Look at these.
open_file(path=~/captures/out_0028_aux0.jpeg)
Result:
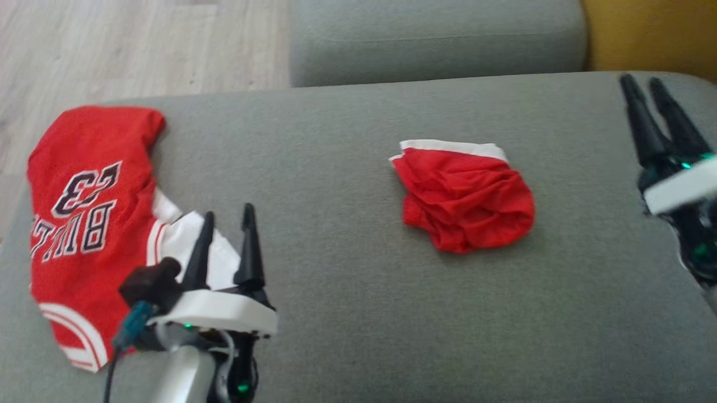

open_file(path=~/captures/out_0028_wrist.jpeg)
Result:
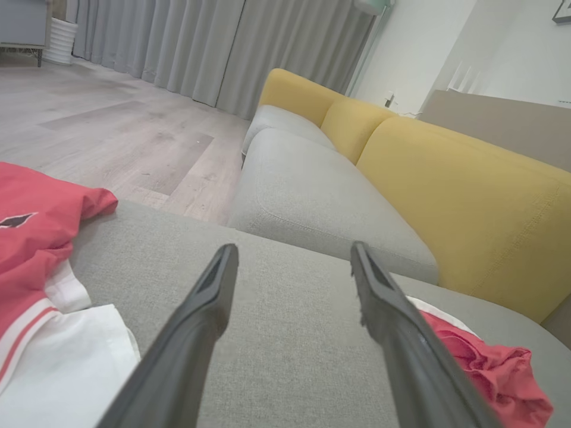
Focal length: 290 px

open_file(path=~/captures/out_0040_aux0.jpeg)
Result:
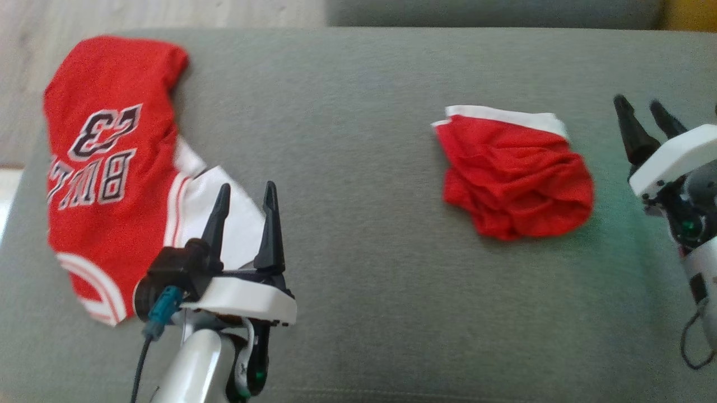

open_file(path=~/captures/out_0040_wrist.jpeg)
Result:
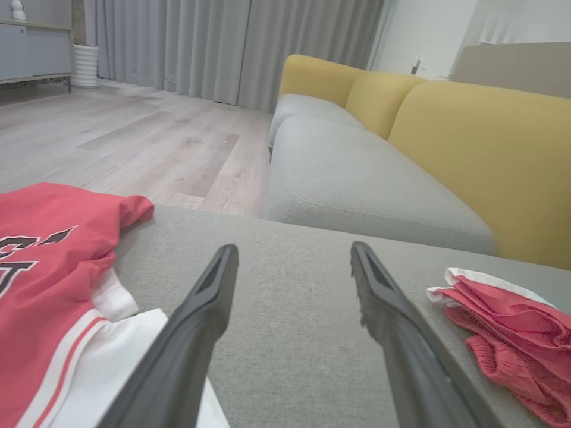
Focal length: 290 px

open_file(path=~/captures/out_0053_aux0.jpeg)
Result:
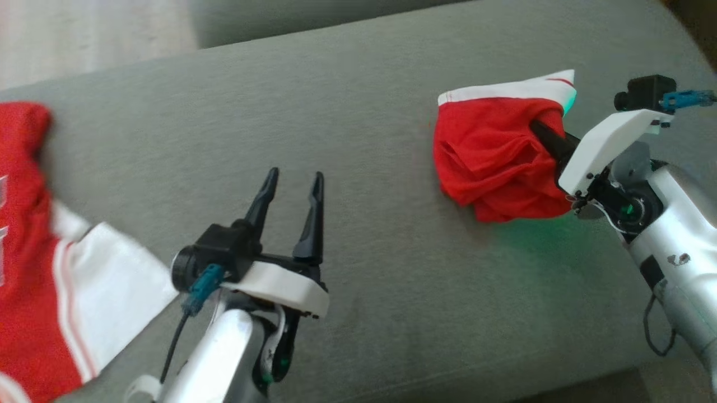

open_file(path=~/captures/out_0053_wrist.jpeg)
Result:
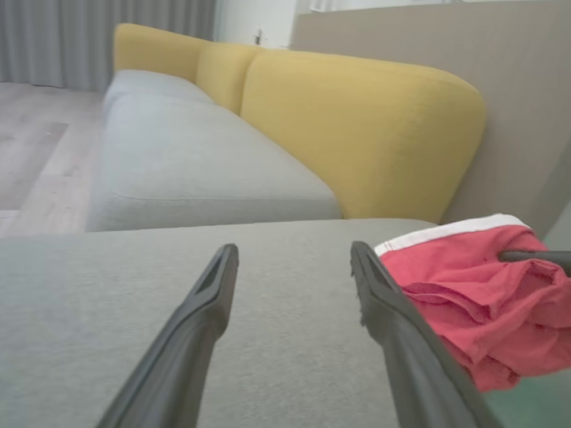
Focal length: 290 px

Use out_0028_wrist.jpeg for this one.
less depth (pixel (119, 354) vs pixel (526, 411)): pixel (119, 354)
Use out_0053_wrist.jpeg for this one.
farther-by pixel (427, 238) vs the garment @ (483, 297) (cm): 9
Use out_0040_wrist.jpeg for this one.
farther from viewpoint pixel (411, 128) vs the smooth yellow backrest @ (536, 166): pixel (411, 128)
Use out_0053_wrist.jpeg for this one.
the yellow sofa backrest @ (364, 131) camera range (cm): 77
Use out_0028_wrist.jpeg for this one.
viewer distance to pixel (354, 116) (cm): 200
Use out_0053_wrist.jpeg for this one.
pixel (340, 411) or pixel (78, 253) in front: pixel (340, 411)
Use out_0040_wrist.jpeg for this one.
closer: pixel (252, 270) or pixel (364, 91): pixel (252, 270)
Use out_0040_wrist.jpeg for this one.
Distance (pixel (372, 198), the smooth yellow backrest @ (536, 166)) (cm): 42
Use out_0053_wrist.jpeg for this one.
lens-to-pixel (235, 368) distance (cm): 22
